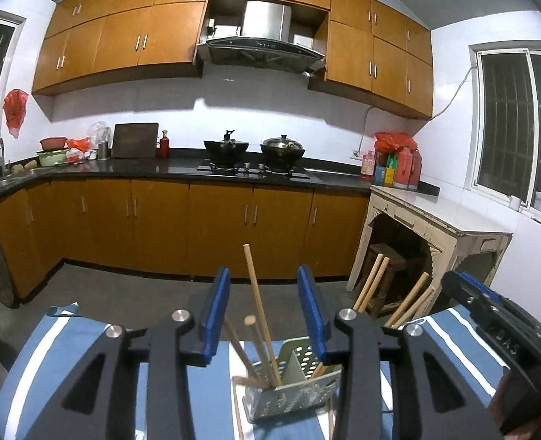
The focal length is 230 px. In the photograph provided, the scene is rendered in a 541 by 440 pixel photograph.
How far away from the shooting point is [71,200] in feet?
3.67

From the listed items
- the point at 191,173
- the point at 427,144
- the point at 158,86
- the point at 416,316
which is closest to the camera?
the point at 416,316

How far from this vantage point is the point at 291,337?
1.13 metres

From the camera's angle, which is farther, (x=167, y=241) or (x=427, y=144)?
(x=427, y=144)

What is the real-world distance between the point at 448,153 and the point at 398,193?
77.8cm

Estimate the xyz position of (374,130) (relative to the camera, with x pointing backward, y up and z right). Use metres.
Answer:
(-1.876, 0.837, 0.986)

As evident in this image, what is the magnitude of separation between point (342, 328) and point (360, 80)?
1778 mm

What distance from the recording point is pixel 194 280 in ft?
4.97

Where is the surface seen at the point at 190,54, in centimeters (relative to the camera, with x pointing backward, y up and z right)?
(-112.8, 107.2, -51.5)

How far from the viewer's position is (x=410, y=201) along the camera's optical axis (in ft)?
3.56

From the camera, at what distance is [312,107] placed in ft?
5.68

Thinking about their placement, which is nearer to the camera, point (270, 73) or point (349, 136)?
point (270, 73)

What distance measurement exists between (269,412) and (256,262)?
50.67 inches

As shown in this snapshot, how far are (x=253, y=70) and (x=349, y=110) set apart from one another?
0.89m

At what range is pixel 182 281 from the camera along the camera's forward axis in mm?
1477

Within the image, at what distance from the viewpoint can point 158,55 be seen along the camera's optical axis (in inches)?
42.74

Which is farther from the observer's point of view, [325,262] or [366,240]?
[325,262]

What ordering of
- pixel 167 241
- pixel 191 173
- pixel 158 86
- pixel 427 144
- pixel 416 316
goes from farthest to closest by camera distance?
1. pixel 427 144
2. pixel 158 86
3. pixel 167 241
4. pixel 191 173
5. pixel 416 316

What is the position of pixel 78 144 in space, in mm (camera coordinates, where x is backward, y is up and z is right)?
(-1359, 638, -1646)

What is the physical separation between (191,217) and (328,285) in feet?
3.60

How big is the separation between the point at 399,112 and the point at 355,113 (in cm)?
46.7

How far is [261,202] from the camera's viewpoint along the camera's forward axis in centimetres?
135.8

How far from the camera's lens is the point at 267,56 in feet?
4.22
